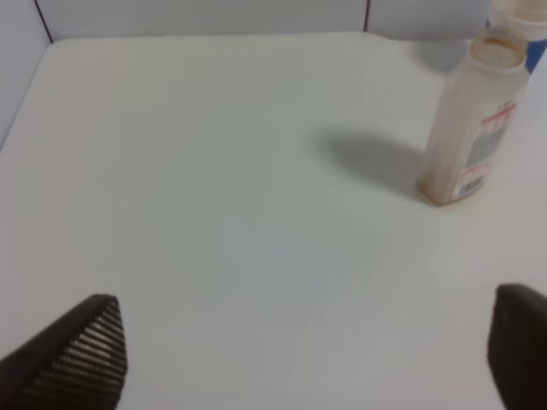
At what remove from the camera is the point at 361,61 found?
2.236 ft

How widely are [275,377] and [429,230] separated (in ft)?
0.655

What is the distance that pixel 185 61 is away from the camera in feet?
2.247

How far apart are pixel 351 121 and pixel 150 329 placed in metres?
0.328

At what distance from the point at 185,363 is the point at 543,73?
565 mm

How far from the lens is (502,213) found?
49.1 centimetres

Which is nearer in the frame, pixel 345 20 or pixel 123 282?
pixel 123 282

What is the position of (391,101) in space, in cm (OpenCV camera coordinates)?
(14.3, -12.1, 62.6)

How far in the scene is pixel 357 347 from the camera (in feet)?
1.295

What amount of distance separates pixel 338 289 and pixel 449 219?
136 mm

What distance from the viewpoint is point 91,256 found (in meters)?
0.461

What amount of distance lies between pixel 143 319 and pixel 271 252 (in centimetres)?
12.2

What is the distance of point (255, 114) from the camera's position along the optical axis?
61.1 cm

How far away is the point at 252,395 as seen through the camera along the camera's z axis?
0.370 metres

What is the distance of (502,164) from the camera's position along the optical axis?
1.765ft

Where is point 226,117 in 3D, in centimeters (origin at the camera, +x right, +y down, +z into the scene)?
(-5.5, -9.9, 60.8)

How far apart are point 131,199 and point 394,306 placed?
0.269m

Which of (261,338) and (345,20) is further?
(345,20)

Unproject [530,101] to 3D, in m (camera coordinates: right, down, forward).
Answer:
(0.304, -0.119, 0.620)

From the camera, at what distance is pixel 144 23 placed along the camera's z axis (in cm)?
66.6

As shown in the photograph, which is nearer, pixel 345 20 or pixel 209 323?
pixel 209 323
